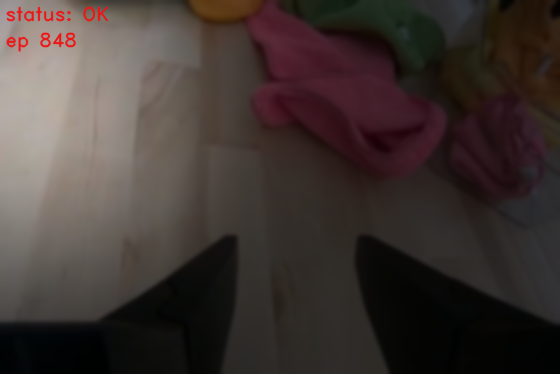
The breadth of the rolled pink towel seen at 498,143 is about 8.2 centimeters.
